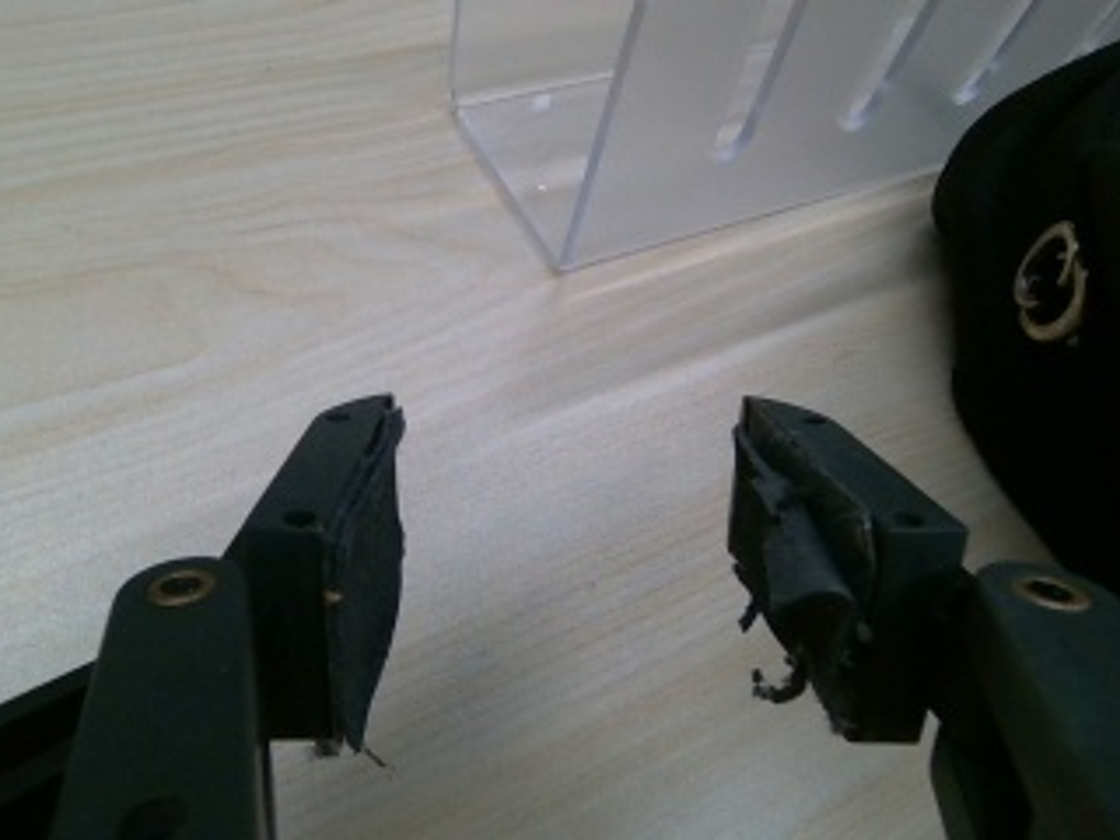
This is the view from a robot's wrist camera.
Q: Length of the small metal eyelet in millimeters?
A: It comes to about 25 mm.
